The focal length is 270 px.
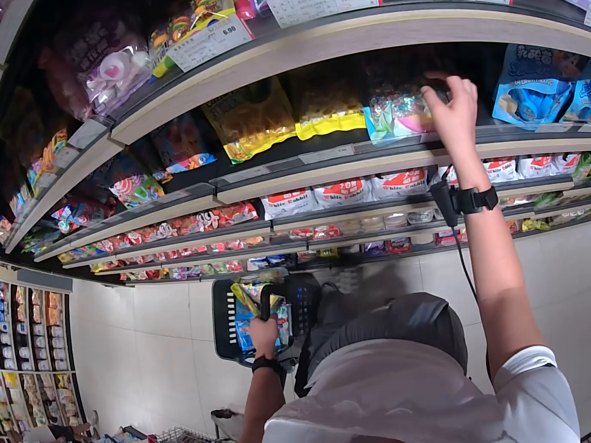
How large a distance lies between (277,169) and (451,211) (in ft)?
1.027

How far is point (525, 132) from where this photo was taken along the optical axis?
0.329 meters

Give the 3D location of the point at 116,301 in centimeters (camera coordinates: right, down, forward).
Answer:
(-172.2, 72.9, 200.5)

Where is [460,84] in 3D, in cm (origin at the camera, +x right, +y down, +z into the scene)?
(22.3, -19.3, 27.7)

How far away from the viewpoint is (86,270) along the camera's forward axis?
146.2 centimetres

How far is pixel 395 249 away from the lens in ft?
3.915

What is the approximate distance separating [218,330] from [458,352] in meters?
0.995

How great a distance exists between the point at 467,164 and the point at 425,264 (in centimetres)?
109.9

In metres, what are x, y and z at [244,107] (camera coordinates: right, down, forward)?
(-0.104, -0.223, 0.478)

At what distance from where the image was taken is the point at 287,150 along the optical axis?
1.632ft

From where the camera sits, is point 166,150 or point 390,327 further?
point 166,150

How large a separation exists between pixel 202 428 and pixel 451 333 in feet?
6.431

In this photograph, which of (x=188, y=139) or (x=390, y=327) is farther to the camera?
(x=188, y=139)

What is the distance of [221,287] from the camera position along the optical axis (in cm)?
115.5

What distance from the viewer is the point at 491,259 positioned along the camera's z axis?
287mm

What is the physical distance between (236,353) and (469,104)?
1.281 m

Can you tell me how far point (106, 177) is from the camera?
564mm

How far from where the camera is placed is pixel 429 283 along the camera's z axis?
1.225 metres

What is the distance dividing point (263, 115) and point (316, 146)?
0.121 m

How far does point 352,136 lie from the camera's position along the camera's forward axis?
46.3cm
